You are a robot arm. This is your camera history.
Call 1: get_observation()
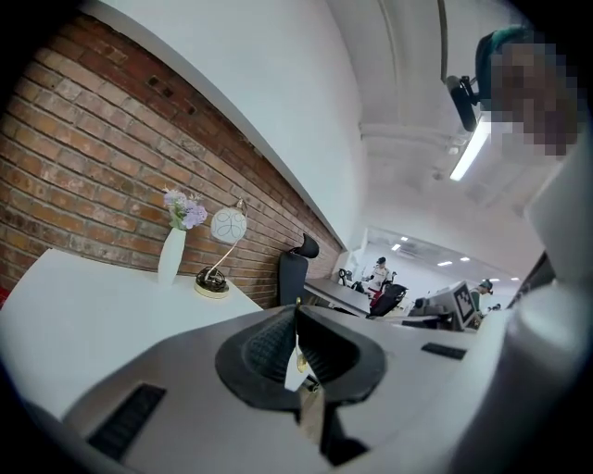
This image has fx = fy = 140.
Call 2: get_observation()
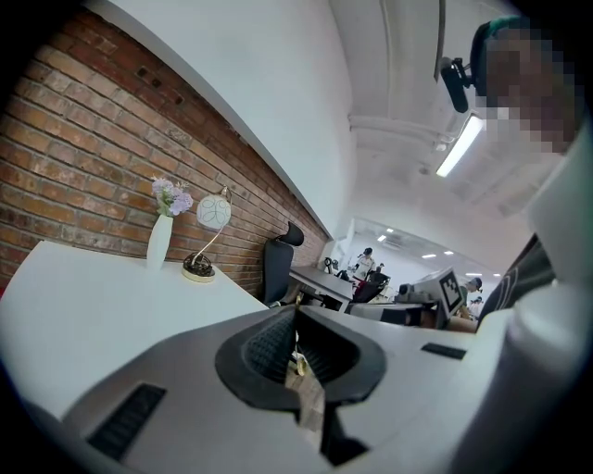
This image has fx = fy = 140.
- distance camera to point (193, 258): 0.51m
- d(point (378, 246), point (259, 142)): 5.19m
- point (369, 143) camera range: 2.10m
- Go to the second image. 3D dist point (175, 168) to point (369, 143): 2.84m
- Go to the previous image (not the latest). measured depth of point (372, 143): 1.99m
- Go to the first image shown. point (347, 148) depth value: 1.36m
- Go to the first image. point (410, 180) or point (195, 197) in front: point (195, 197)
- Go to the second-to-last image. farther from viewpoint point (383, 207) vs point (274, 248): point (383, 207)
